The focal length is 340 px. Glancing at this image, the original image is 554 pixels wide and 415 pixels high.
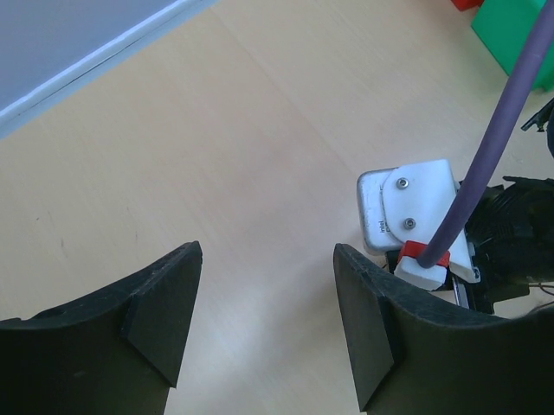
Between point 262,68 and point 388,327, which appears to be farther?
point 262,68

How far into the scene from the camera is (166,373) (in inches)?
4.25

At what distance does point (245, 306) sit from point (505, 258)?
0.22 m

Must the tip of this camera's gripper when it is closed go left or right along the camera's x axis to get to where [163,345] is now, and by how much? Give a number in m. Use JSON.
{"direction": "left", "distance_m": 0.030}

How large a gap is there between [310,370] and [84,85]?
1.330 ft

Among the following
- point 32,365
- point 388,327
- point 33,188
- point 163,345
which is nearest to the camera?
point 32,365

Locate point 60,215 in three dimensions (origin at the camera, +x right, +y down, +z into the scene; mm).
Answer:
(-232, 3, 355)

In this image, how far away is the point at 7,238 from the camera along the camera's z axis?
1.160ft

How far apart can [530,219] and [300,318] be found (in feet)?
0.65

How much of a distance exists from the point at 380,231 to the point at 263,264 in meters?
0.19

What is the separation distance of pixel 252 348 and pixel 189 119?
9.76 inches

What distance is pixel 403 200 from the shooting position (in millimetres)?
157

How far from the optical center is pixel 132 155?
0.37 meters

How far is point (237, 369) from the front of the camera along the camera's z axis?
0.30m

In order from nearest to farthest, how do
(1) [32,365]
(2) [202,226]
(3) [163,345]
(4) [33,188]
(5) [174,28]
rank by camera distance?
1. (1) [32,365]
2. (3) [163,345]
3. (2) [202,226]
4. (4) [33,188]
5. (5) [174,28]

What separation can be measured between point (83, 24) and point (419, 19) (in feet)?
1.26

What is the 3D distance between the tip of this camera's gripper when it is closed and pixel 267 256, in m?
0.18

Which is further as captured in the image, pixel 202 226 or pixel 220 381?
pixel 202 226

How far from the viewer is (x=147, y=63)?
0.40 m

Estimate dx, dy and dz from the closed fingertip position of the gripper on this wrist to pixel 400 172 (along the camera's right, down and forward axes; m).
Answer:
(0.063, -0.035, 0.010)

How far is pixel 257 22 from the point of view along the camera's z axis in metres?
0.40

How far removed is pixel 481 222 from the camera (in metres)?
0.19

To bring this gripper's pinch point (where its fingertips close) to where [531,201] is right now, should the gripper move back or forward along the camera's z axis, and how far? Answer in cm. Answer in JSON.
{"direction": "forward", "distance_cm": 2.9}

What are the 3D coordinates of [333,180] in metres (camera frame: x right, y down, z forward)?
(0.055, -0.033, 0.343)

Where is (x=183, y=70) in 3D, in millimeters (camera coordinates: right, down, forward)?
(-111, -165, 391)

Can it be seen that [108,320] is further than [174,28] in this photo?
No

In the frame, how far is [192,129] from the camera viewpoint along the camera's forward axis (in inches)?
14.57
